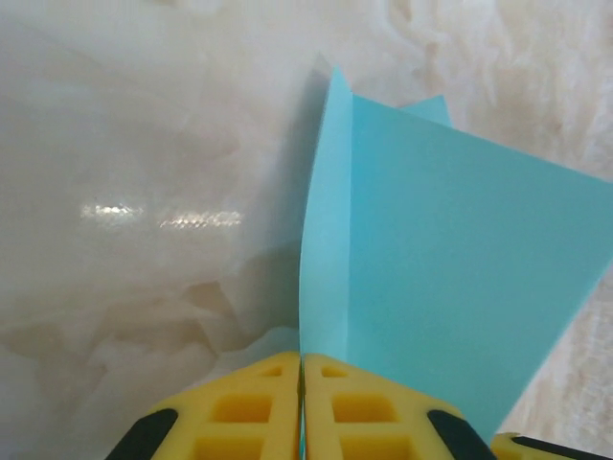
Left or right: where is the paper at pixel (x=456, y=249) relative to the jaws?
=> The answer is right.
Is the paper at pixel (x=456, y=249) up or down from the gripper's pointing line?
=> It's up.
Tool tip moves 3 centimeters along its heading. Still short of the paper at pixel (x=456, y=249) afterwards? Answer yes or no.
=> no
